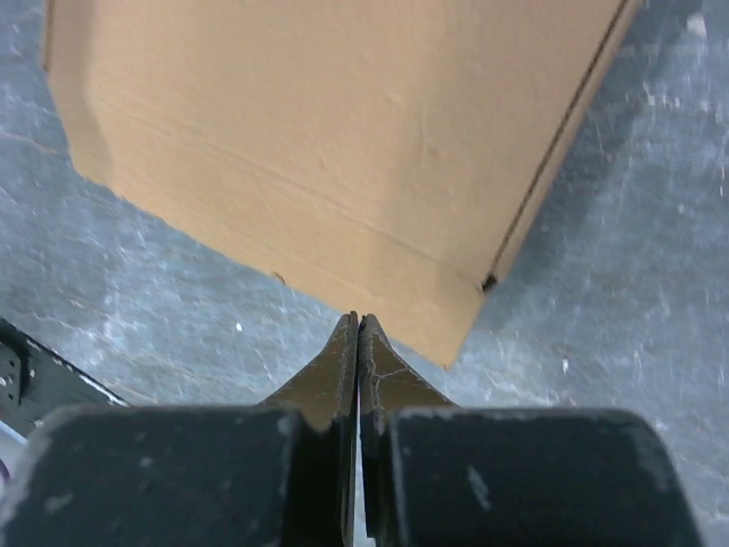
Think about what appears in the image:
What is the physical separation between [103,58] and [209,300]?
159 mm

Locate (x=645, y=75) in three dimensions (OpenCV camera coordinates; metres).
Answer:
(0.121, -0.086, 0.190)

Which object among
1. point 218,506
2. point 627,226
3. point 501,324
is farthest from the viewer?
point 501,324

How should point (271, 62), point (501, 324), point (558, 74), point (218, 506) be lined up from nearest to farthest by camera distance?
point (218, 506) < point (558, 74) < point (271, 62) < point (501, 324)

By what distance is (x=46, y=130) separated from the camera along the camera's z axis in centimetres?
33.4

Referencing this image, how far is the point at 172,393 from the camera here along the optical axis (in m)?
0.351

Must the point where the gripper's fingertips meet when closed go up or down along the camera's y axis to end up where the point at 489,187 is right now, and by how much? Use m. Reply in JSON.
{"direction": "up", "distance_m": 0.049}

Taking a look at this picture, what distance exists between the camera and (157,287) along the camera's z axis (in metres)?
0.329

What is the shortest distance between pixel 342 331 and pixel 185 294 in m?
0.231

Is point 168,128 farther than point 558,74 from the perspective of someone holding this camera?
Yes

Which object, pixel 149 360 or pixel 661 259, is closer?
pixel 661 259

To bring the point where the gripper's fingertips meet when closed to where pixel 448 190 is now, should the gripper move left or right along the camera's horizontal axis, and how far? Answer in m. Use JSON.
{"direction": "right", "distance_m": 0.034}

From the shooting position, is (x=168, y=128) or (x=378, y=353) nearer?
(x=378, y=353)

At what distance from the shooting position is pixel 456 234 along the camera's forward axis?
0.573ft

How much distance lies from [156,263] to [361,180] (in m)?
0.208

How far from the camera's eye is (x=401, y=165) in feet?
0.576

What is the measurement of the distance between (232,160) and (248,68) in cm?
4.1

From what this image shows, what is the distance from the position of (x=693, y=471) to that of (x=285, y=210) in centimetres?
24.0

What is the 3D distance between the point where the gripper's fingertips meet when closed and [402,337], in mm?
56

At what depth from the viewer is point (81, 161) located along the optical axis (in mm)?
264

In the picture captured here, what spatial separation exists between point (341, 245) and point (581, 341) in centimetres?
13.3

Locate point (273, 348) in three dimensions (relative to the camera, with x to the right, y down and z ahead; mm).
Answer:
(-61, 50, 302)

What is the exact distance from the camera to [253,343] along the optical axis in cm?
30.8

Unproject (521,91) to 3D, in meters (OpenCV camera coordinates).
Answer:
(0.054, -0.063, 0.153)

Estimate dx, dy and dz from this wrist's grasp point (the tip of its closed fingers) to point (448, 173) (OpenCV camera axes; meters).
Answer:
(0.034, -0.055, 0.020)

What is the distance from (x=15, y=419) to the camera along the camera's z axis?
0.439 meters

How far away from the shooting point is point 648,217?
0.202 meters
